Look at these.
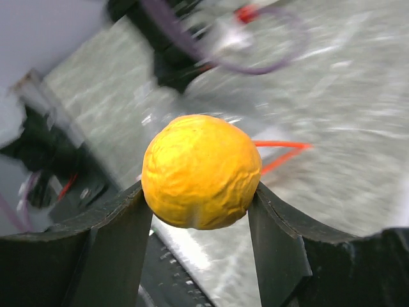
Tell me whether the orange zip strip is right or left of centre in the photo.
right

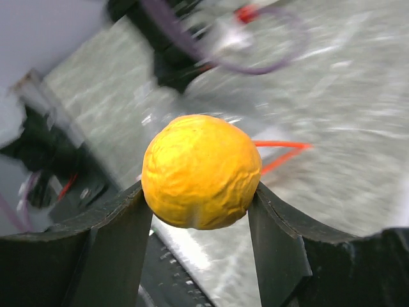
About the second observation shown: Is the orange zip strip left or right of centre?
right

